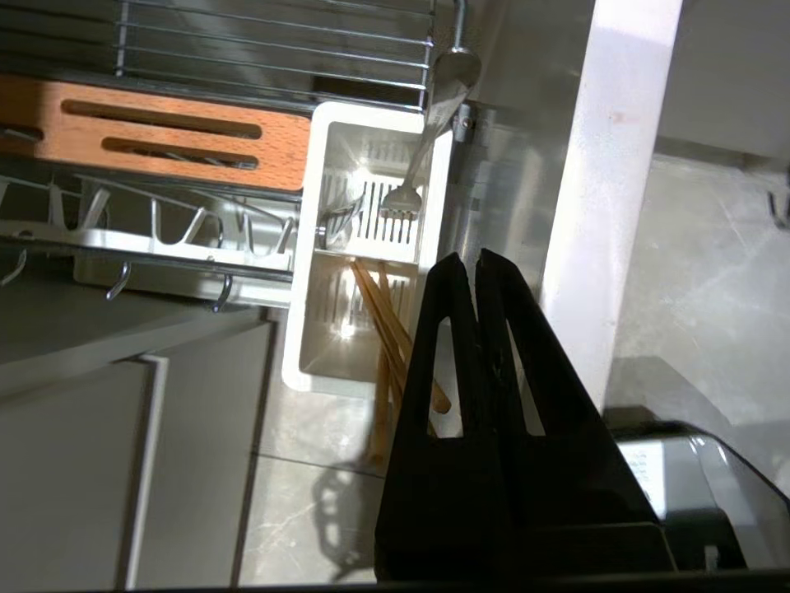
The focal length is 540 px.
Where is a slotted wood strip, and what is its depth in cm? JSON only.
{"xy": [148, 139], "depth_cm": 32.2}
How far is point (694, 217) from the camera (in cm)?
86.8
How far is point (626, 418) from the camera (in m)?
0.888
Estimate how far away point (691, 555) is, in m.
0.649
